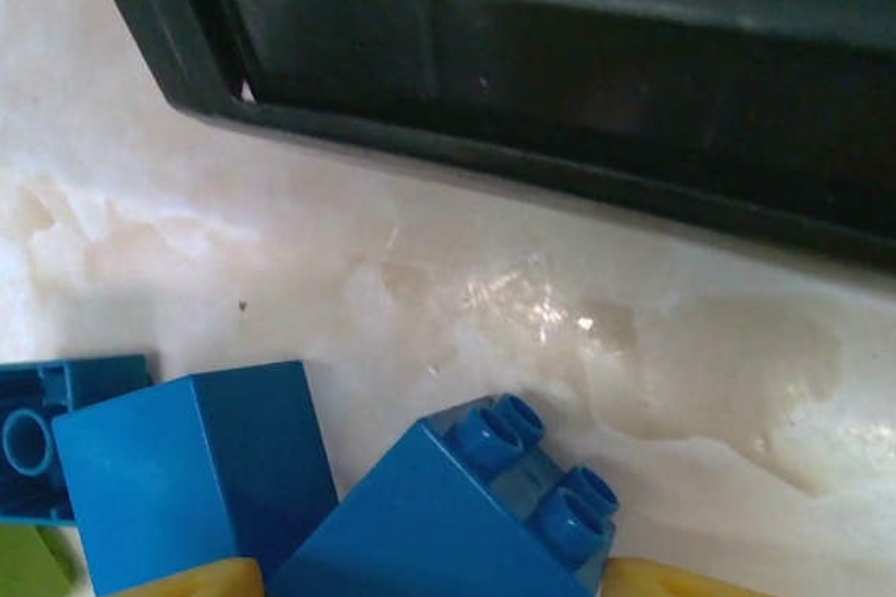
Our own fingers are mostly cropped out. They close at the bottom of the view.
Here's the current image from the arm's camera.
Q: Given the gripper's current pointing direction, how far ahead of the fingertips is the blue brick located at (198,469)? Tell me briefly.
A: Looks like 0.4 inches.
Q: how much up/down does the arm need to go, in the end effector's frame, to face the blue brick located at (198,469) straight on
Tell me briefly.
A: Estimate: 0.6 inches up.
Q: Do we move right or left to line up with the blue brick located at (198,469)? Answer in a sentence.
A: The answer is left.
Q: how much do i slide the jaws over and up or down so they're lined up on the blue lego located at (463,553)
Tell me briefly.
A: 0.1 inches to the right and 0.5 inches up, roughly.
